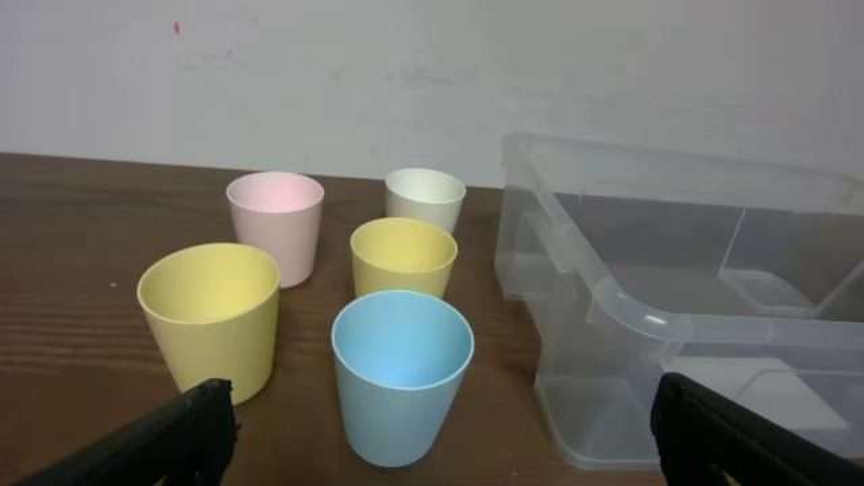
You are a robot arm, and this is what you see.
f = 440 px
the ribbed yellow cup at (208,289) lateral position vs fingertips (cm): 15.0 to the left
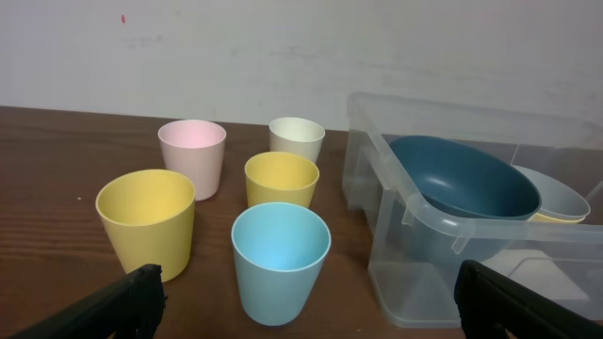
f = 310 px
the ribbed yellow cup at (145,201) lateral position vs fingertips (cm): 15.2 to the left
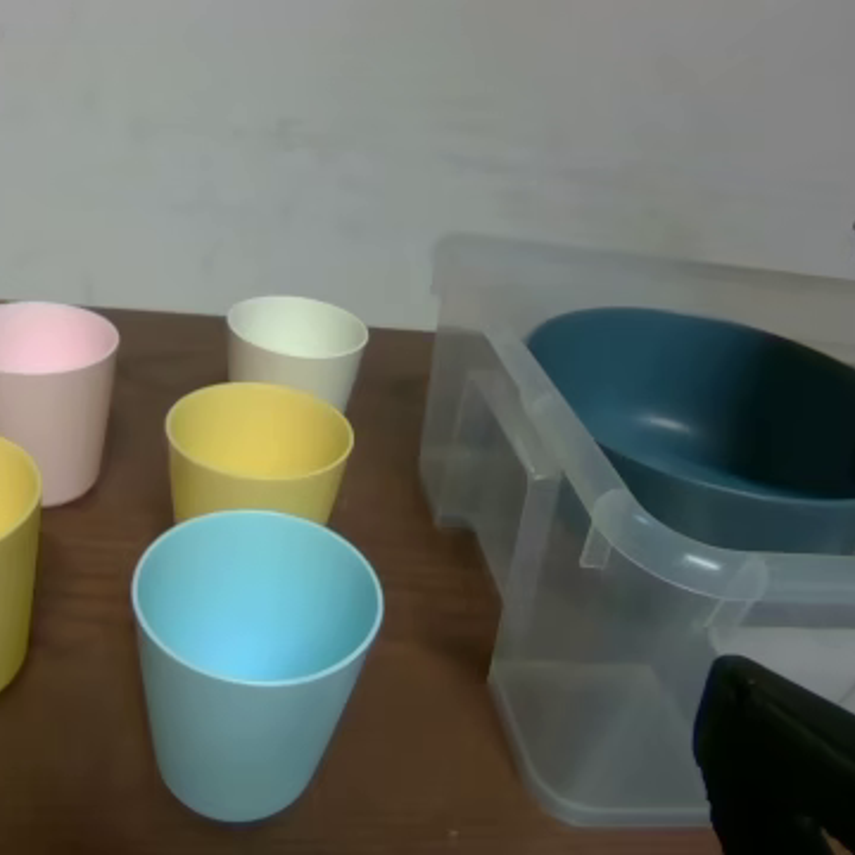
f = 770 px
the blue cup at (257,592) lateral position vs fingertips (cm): 2.0 to the left
